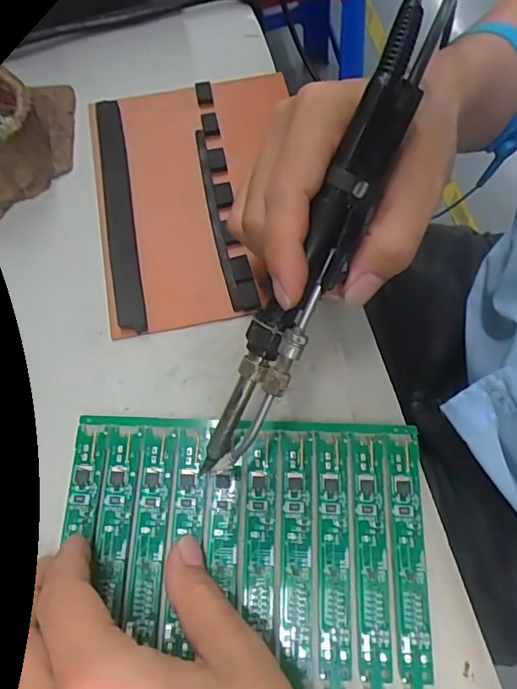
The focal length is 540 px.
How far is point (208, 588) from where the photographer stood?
8.50 inches

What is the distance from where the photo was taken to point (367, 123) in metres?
0.216

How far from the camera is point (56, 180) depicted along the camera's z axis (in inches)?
13.11

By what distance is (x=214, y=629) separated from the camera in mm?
198

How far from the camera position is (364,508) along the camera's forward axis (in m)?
0.250

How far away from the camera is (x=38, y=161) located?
12.73 inches

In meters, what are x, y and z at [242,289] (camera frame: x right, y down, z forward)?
(-0.009, -0.031, 0.299)

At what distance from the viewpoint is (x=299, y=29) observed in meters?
1.195

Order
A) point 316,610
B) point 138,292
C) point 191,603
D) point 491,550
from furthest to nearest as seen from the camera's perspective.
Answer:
point 491,550
point 138,292
point 316,610
point 191,603

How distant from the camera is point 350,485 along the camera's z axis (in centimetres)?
25.4

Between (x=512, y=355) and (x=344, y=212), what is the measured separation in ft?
0.632

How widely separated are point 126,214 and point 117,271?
3.9 centimetres

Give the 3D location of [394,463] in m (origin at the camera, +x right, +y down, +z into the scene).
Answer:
(0.065, 0.057, 0.258)

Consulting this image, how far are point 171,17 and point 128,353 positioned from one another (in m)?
0.257

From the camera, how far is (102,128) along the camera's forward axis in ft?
1.110

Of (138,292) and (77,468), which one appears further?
(138,292)

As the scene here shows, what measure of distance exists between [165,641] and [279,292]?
0.157 m

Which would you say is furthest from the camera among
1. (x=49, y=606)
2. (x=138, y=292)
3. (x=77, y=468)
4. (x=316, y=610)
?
(x=138, y=292)

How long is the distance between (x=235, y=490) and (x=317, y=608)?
0.062 m

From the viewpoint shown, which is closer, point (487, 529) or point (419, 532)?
point (419, 532)

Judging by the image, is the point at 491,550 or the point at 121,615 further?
the point at 491,550

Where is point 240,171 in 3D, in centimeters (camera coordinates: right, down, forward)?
(-1.1, -10.5, 32.8)

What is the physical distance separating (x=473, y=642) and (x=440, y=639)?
0.015 metres
